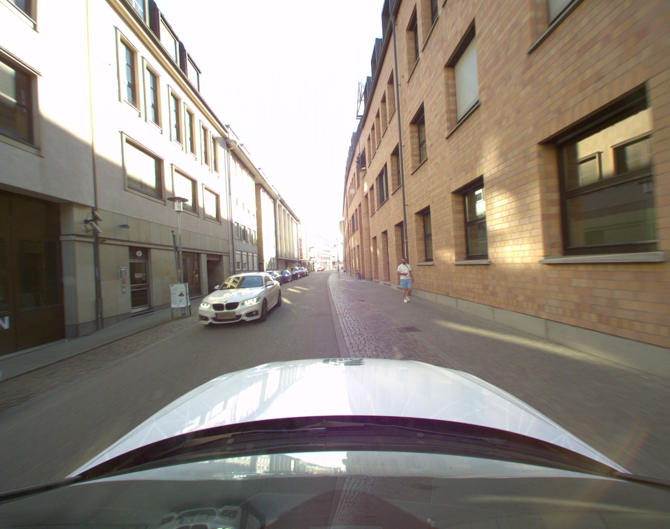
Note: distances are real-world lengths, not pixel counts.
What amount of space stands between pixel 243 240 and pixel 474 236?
65.5ft

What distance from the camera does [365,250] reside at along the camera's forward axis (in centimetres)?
2215

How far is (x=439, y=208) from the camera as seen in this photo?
27.3 ft

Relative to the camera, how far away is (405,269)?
384 inches

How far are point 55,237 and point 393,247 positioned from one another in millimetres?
13123

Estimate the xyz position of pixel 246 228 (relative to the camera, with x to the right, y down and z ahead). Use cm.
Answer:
(-881, -320, 2382)

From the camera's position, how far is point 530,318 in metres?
4.84

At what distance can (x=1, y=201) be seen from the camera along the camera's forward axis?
6.34 metres

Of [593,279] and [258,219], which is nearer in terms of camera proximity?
[593,279]

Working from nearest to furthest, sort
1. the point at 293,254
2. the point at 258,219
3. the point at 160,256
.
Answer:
the point at 160,256
the point at 258,219
the point at 293,254

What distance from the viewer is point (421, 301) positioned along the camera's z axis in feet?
31.1

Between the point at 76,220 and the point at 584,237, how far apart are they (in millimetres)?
13064

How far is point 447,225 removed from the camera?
785 centimetres

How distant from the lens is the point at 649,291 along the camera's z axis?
3.06 metres

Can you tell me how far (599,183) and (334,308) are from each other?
7.36 m

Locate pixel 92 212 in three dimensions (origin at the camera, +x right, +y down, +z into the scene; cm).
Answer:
(-800, -161, 812)

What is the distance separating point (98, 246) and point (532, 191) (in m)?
12.5

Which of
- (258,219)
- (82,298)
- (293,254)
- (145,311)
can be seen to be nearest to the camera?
(82,298)

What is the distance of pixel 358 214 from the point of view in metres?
24.8

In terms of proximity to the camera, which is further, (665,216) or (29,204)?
(29,204)

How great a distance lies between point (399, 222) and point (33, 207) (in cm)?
1297

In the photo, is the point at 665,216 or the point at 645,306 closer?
the point at 665,216

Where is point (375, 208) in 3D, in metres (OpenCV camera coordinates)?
(2.54, -3.84, 17.84)
